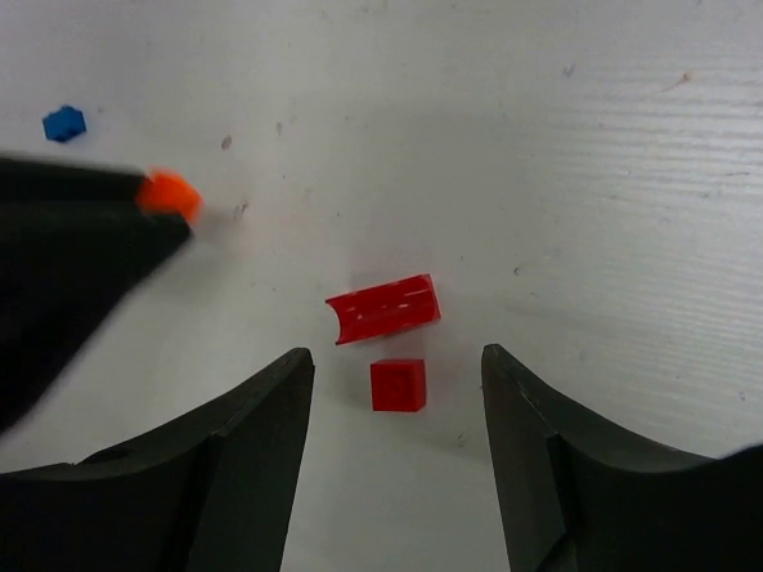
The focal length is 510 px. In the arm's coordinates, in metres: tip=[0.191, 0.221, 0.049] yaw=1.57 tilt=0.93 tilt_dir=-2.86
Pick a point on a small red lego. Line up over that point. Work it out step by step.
Small red lego: at (399, 380)
Where the gripper would land: (428, 347)
Offset right in the image ≈ -0.007 m
Offset up in the image ≈ -0.011 m
Image right, in the arm's axes = (cos(yaw), sin(yaw)) = (cos(1.57), sin(1.57)) = (0.001, 1.000)
Image up, in the arm's axes = (-sin(yaw), cos(yaw)) = (-1.000, 0.001)
Move = offset right × image right + offset up × image up = -0.007 × (0.001, 1.000) + (-0.011) × (-1.000, 0.001) = (0.011, -0.007) m
New position = tip + move = (0.191, 0.221) + (0.011, -0.007) = (0.202, 0.214) m
Distance to move = √(0.011² + (-0.007)²) = 0.013 m
Lined up to begin with (within 0.02 m)? 0.013 < 0.02, so yes
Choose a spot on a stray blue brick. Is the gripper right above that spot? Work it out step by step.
Stray blue brick: at (64, 125)
Where the gripper would land: (428, 347)
Offset right in the image ≈ -0.161 m
Offset up in the image ≈ 0.094 m
Image right, in the arm's axes = (cos(yaw), sin(yaw)) = (cos(1.57), sin(1.57)) = (0.001, 1.000)
Image up, in the arm's axes = (-sin(yaw), cos(yaw)) = (-1.000, 0.001)
Move = offset right × image right + offset up × image up = -0.161 × (0.001, 1.000) + 0.094 × (-1.000, 0.001) = (-0.094, -0.161) m
New position = tip + move = (0.191, 0.221) + (-0.094, -0.161) = (0.097, 0.060) m
Distance to move = √((-0.094)² + (-0.161)²) = 0.186 m
Lined up (within 0.02 m)? 0.186 ≥ 0.02, so no
